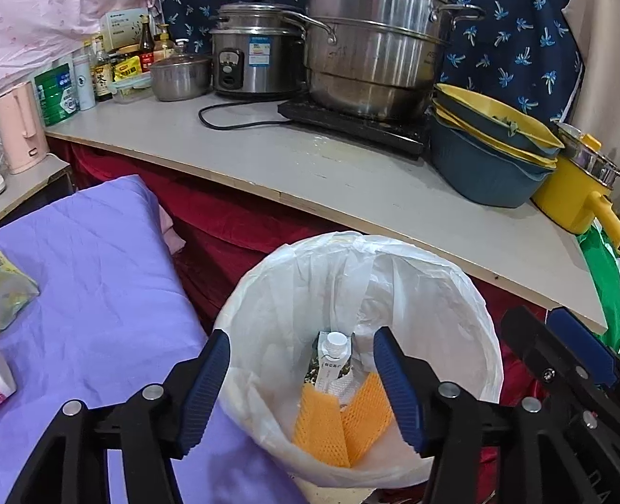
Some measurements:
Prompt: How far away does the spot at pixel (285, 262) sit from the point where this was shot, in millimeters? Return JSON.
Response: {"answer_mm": 295}

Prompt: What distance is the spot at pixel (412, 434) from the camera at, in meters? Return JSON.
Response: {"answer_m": 0.068}

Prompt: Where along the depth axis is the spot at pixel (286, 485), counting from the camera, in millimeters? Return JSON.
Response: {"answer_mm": 167}

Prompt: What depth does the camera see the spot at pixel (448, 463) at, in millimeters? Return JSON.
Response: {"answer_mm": 48}

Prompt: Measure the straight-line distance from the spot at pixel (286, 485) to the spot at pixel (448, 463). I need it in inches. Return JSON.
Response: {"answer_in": 7.0}

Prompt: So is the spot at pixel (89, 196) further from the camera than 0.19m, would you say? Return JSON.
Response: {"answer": true}

